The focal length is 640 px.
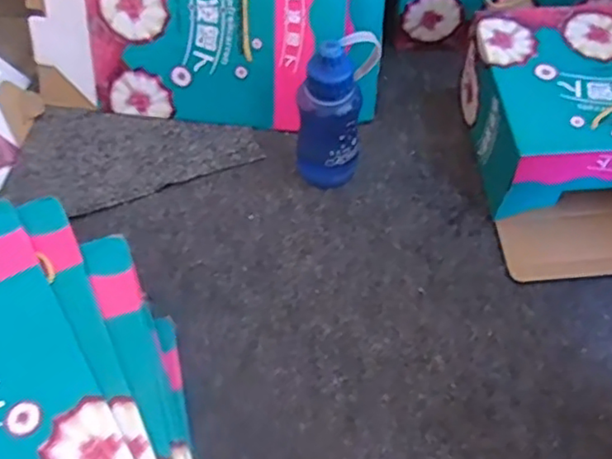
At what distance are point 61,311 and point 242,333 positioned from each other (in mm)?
228

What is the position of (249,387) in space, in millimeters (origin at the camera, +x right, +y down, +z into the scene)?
(-65, 185, 750)

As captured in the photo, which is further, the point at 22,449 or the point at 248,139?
the point at 248,139

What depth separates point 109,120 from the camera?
3.202 feet

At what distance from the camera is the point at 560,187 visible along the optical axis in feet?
2.618

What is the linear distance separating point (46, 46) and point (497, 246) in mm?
712

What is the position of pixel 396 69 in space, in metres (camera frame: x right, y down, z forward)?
(0.147, -0.261, 1.033)

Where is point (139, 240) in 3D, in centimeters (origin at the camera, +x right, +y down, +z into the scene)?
(-21.9, 1.5, 85.6)

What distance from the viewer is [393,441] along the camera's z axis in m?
0.712

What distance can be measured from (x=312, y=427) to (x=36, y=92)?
665mm

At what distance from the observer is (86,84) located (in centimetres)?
96.9

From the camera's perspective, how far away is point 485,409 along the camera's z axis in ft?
2.374

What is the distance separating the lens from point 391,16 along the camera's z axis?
101.5cm

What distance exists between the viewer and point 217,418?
2.394 feet

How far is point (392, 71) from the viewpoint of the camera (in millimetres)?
1029

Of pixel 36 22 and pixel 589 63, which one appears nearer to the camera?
pixel 589 63

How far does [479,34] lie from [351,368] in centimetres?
48.6

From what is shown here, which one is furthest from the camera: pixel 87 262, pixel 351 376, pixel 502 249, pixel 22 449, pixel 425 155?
pixel 425 155

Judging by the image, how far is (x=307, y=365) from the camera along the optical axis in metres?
0.768

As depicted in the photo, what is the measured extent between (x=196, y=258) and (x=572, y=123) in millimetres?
510

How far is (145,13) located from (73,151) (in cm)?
22.3

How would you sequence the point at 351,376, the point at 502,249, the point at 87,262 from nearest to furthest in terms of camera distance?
the point at 87,262 → the point at 351,376 → the point at 502,249

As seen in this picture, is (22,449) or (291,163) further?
(291,163)
